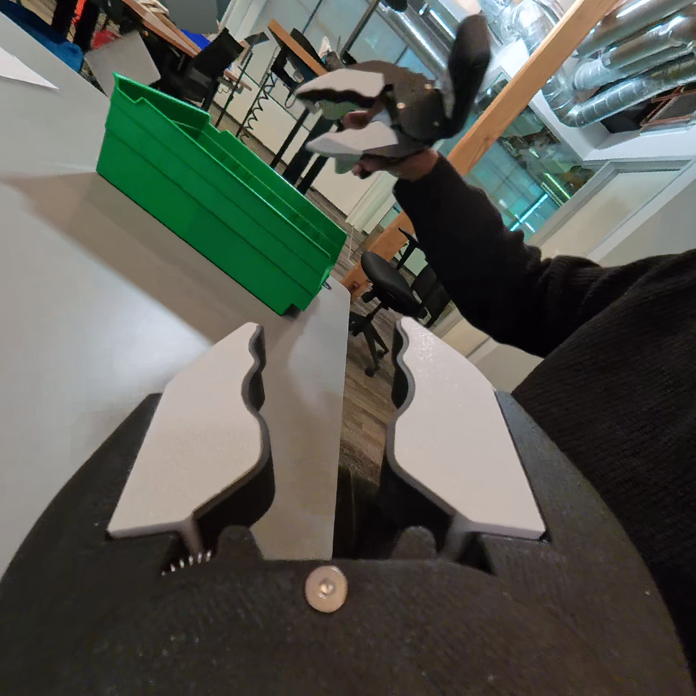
Operator: For this image, determine the depth of the grey table at <28, 294>. Use centimetres. Format: JSON
Robot: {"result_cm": 21.7}
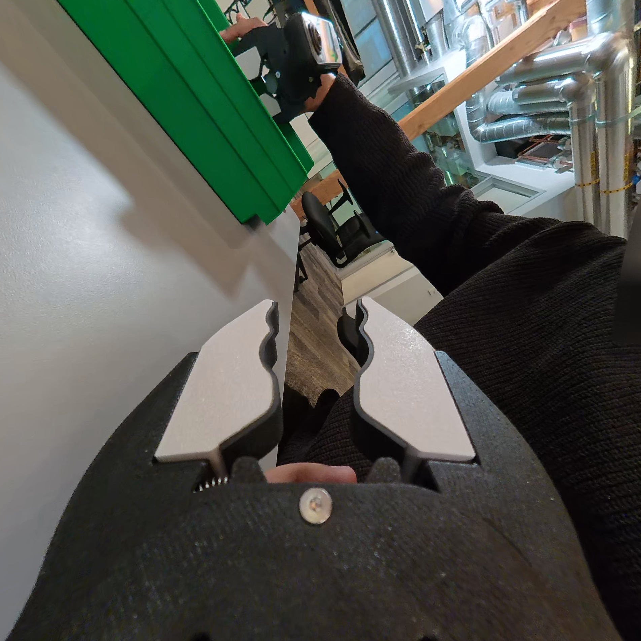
Operator: For this image, determine the depth of the bin at <193, 113>. Use centimetres. Format: JSON
Robot: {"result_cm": 27.4}
